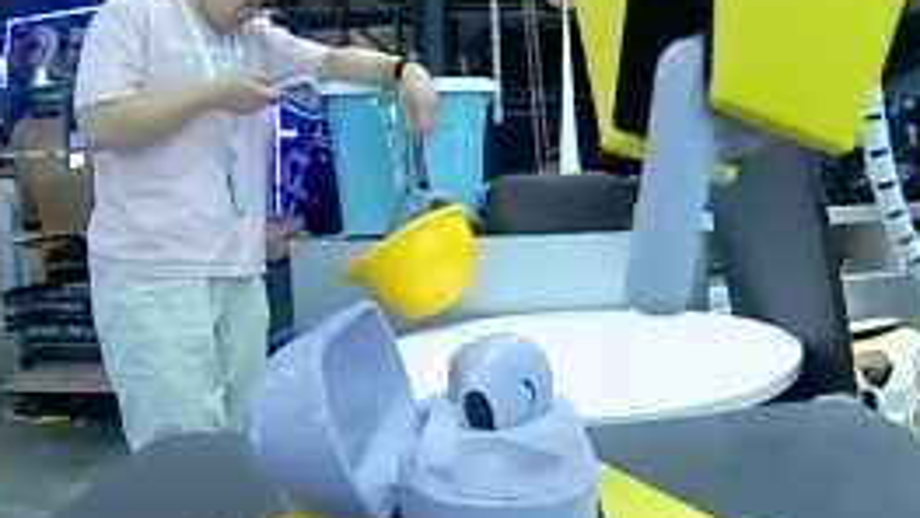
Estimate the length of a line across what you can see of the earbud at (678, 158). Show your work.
Actual span ≈ 3.1 cm
Edge pixels: (660, 311), (694, 37)
Apparent span = √((694 - 660)² + (311 - 37)²) = 276 px
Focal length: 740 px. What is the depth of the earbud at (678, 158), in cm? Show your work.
Depth = focal length · actual span / apparent span = 740 · 3.1 / 276 = 8.3 cm
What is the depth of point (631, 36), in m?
0.102
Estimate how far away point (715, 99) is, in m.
0.073
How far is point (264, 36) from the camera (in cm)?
137.0
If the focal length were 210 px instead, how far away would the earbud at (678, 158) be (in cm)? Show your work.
Depth = focal length · actual span / apparent span = 210 · 3.1 / 276 = 2.4 cm
